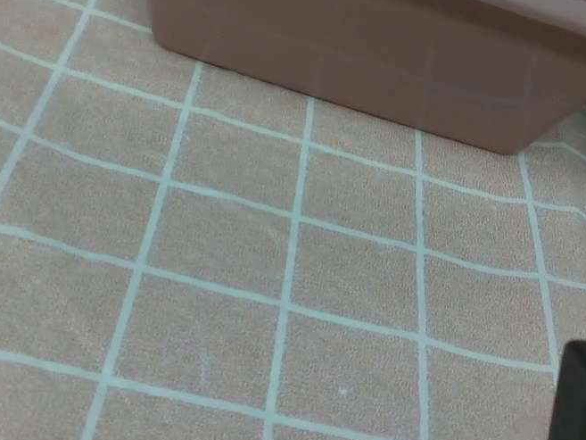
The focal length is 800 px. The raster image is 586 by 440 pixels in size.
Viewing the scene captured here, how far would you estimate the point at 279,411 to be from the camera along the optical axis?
9.19 inches

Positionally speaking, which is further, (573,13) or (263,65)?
(263,65)

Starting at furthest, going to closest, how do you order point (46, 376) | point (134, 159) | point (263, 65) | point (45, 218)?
1. point (263, 65)
2. point (134, 159)
3. point (45, 218)
4. point (46, 376)

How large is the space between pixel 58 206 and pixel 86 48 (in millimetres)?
80

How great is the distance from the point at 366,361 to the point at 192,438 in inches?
2.45

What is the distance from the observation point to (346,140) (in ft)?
1.051

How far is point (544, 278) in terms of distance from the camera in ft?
0.996

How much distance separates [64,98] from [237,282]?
0.307ft

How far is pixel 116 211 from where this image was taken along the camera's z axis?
0.262 meters

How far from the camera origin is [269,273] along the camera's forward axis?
0.265 m

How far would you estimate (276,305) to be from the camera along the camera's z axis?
0.257m

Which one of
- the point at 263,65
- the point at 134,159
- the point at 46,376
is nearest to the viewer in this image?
the point at 46,376

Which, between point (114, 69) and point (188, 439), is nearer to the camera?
point (188, 439)

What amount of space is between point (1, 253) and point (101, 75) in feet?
0.295

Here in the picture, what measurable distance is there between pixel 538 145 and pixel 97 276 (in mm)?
208

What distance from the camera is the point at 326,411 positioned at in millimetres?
238

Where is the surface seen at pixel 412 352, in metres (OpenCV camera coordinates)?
(0.039, 0.043, 0.262)

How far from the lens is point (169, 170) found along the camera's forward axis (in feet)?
0.921

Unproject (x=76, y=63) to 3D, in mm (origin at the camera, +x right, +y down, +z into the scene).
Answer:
(-81, -58, 300)

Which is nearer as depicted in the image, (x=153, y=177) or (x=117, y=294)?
(x=117, y=294)

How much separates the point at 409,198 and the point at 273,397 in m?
0.108

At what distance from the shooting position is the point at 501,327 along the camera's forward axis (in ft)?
0.921

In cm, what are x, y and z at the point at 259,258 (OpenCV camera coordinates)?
(-1.1, 1.3, 26.8)
